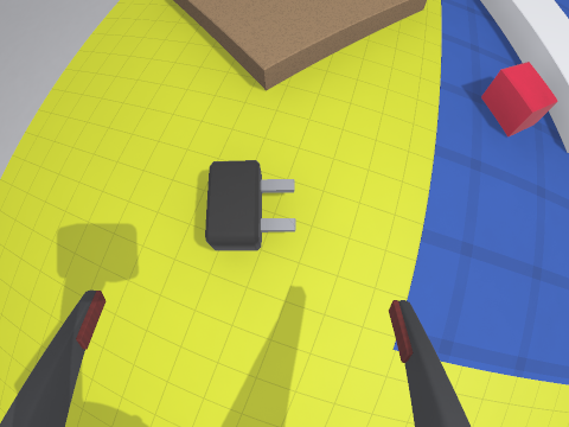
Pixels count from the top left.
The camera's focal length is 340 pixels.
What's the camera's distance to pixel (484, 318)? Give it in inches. It's 6.7 inches away.
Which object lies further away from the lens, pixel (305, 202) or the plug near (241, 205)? The more distant is pixel (305, 202).
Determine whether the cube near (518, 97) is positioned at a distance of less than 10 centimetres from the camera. no
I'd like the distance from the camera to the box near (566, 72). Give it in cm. About 18.8 centimetres.
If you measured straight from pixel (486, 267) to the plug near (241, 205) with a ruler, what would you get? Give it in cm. That's roughly 14.9 centimetres.
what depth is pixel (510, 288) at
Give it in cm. About 17.6 centimetres from the camera.
